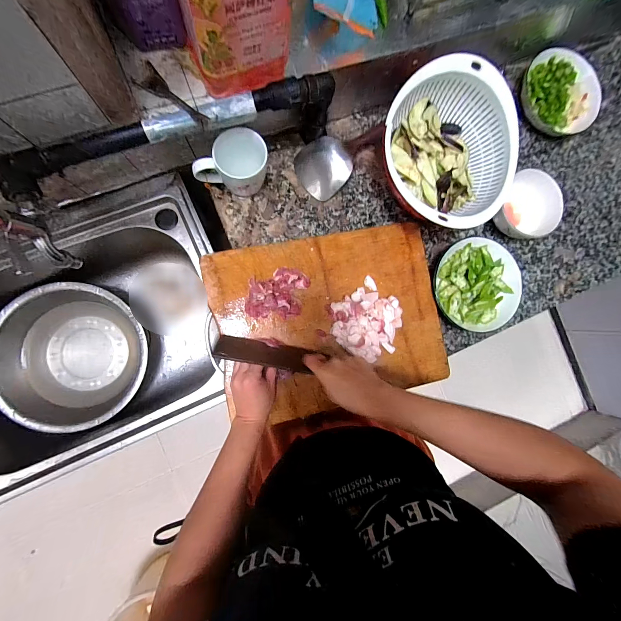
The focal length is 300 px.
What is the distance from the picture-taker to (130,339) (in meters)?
0.631

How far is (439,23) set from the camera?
44.4cm

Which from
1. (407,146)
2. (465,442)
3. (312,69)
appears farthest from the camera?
(407,146)

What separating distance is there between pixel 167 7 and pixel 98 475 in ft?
5.358

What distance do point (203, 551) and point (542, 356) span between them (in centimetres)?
182.3

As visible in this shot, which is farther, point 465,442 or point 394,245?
point 394,245

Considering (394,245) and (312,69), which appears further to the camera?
(394,245)

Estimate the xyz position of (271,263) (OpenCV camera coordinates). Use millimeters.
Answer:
(-65, -79, 497)

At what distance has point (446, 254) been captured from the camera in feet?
1.812

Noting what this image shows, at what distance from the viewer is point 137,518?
134.1 centimetres

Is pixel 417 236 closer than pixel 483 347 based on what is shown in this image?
Yes

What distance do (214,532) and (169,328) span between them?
44.8 cm

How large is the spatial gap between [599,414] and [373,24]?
5.772 feet

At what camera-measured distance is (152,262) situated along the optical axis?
0.657 m

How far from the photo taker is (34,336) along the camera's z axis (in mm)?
591

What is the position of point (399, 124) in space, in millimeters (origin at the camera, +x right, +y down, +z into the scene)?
(154, -321, 510)

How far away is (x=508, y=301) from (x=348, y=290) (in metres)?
0.302

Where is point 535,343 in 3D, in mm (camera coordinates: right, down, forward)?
(1200, 175, 1582)

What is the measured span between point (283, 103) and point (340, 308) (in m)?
0.307

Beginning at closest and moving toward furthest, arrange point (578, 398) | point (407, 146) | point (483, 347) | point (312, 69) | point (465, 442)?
point (465, 442) → point (312, 69) → point (407, 146) → point (578, 398) → point (483, 347)

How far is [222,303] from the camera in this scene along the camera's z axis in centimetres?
48.4

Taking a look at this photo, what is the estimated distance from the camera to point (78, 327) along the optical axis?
0.622m

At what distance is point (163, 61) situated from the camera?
38.2 cm
